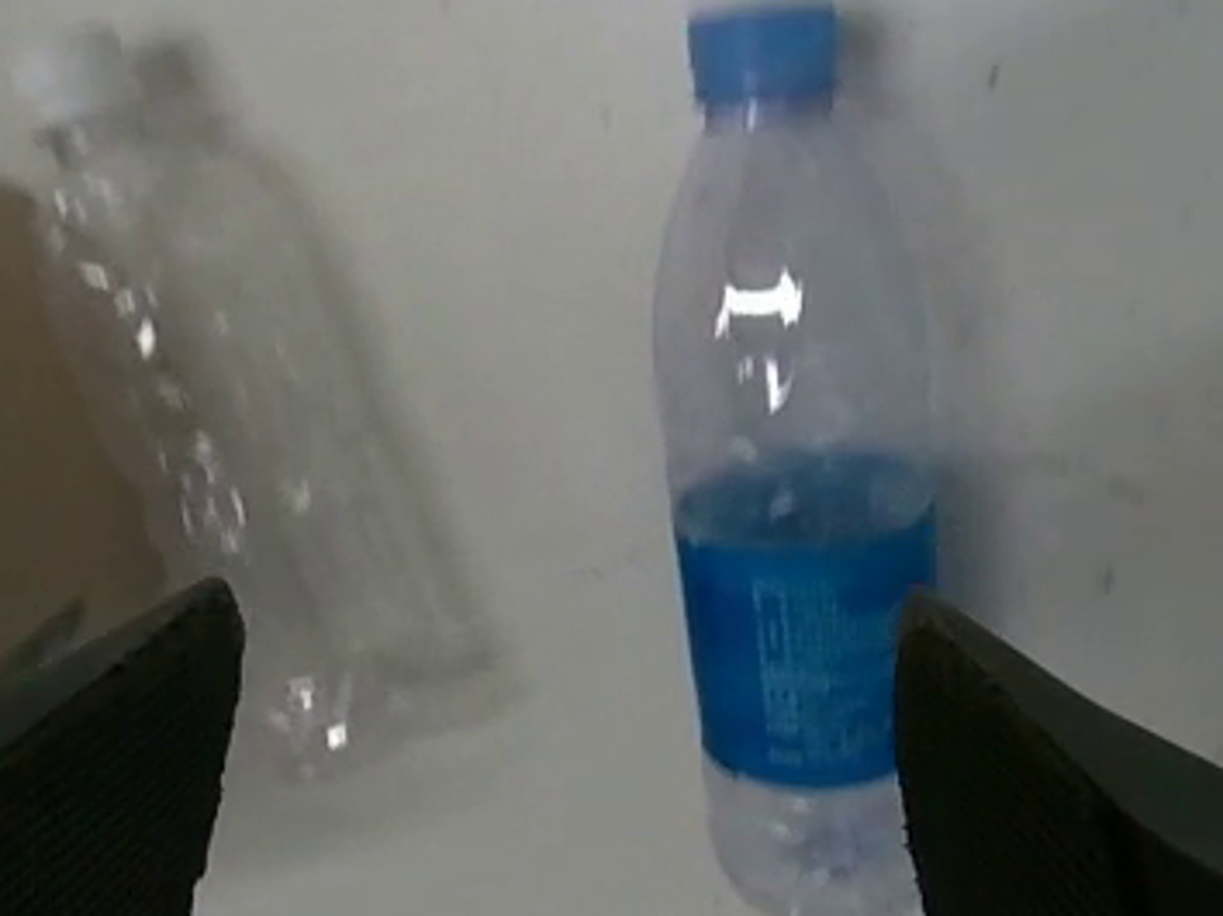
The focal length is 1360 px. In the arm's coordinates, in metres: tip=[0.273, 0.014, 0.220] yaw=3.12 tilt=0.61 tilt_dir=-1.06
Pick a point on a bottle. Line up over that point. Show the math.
Bottle: at (792, 302)
Going straight down, the gripper lands at: (881, 242)
Offset right in the image ≈ -0.021 m
Offset up in the image ≈ -0.017 m
Image right, in the arm's axes = (cos(yaw), sin(yaw)) = (cos(3.12), sin(3.12)) = (-1.000, 0.022)
Image up, in the arm's axes = (-sin(yaw), cos(yaw)) = (-0.022, -1.000)
Move = offset right × image right + offset up × image up = -0.021 × (-1.000, 0.022) + (-0.017) × (-0.022, -1.000) = (0.021, 0.017) m
Target = tip + move = (0.273, 0.014) + (0.021, 0.017) = (0.294, 0.031) m
Distance to move = √(0.021² + 0.017²) = 0.027 m
Lined up to begin with (within 0.02 m)? 0.027 ≥ 0.02, so no
